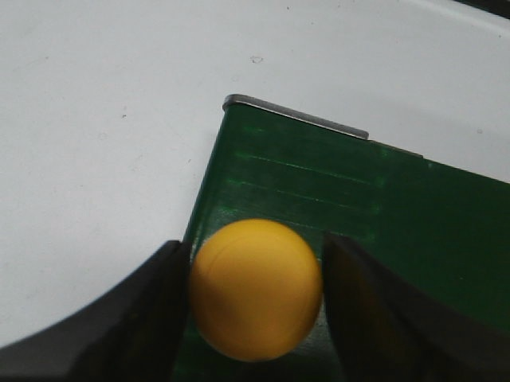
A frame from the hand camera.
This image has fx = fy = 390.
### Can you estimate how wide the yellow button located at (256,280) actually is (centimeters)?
3.8 cm

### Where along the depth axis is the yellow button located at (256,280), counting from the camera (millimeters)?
110 mm

